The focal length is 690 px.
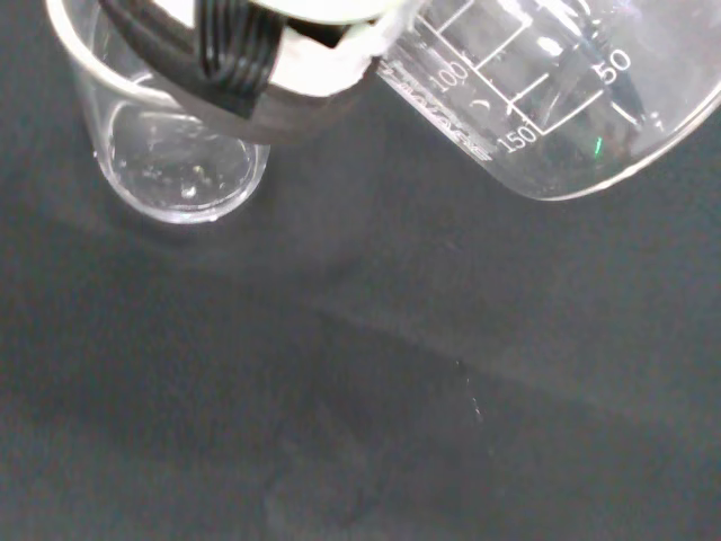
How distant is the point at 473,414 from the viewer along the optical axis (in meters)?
0.273

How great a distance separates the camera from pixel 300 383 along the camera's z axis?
25.9cm

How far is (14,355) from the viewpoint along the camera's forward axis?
0.778 ft

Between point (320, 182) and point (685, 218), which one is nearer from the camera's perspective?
point (320, 182)

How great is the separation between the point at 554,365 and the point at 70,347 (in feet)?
0.617

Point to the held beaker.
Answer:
(552,100)

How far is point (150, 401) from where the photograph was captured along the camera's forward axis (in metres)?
0.244

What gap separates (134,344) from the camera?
0.813ft

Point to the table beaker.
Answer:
(170, 159)

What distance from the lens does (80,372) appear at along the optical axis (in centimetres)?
24.1

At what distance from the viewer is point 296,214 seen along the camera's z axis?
0.908 feet

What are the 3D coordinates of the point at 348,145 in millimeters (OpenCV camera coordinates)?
(-6, -53, 291)

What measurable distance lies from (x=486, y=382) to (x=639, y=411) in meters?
0.069

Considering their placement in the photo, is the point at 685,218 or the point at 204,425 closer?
the point at 204,425

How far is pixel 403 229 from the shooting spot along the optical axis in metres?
0.287

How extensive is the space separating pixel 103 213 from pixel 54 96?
0.164 ft

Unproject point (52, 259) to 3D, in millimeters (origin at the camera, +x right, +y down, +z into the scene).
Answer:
(-111, -4, 248)

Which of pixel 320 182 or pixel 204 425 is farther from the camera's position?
pixel 320 182
